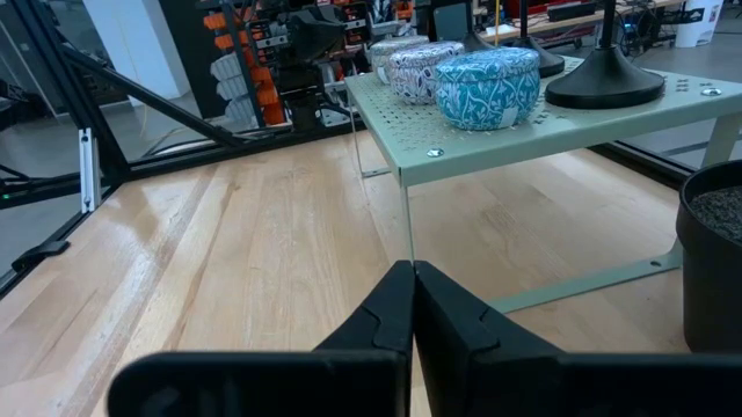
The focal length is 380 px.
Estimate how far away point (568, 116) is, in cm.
22.5
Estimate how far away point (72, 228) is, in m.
0.55
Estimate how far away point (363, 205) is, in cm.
45.9
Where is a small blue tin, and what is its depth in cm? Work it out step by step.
Position in the image: (488, 79)
Opposite edges: (438, 88), (538, 88)
Span in pixels = 538 - 438 = 100 px
Actual span: about 5.7 cm
Depth = focal length * actual span / span in pixels = 380 * 5.7 / 100 = 21.7 cm
